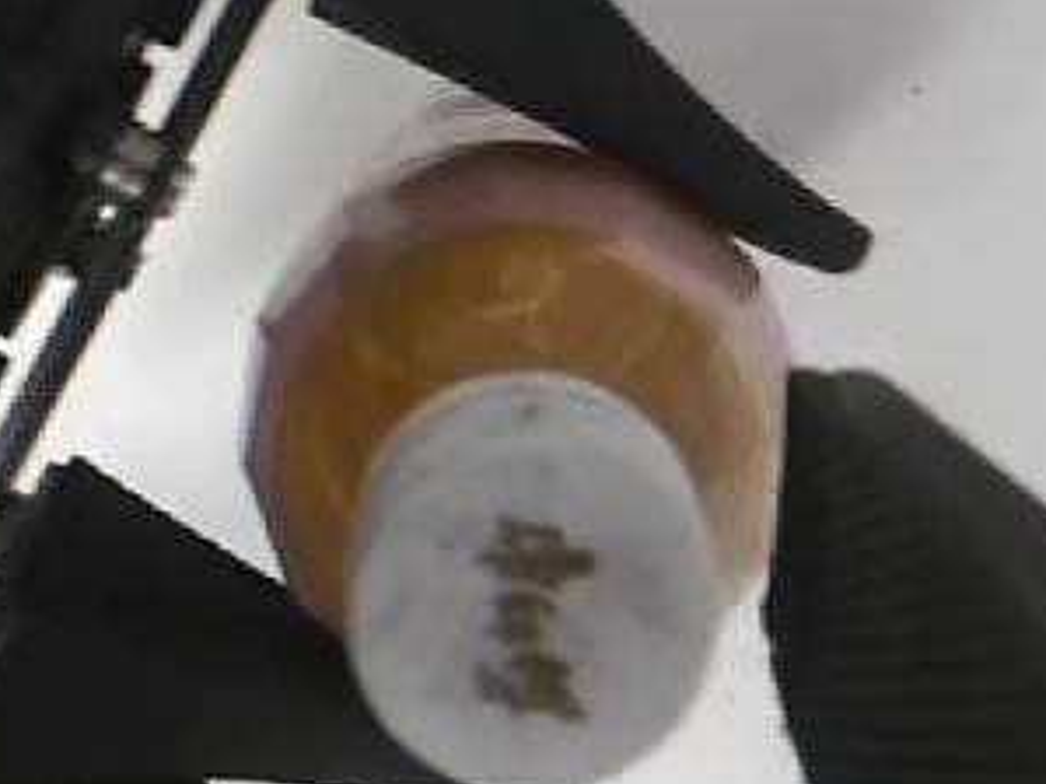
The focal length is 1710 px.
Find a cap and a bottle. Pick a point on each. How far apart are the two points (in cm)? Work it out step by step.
Cap: pixel (540, 582), depth ≈ 13.4 cm
Bottle: pixel (519, 414), depth ≈ 14.0 cm
Gap in the image plane ≈ 1.2 cm
Depth gap = 14.0 - 13.4 = 0.6 cm
Straight-line distance = sqrt(gap in the image plane^2 + depth gap^2) = sqrt(1.2^2 + 0.6^2) = 1.3 cm
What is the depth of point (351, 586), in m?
0.14
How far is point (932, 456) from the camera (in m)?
0.10
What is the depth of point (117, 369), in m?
0.37
